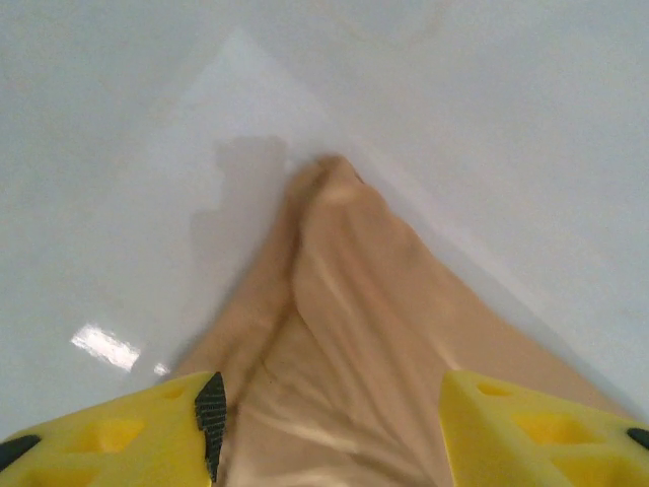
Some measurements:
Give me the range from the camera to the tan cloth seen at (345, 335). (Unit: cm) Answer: The tan cloth seen at (345, 335) sits 19.2 cm from the camera.
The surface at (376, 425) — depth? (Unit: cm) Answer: The surface at (376, 425) is at a depth of 20.6 cm.
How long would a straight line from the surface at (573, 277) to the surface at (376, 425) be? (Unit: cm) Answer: Between the surface at (573, 277) and the surface at (376, 425), the distance is 13.1 cm.
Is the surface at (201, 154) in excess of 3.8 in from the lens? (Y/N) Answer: Y
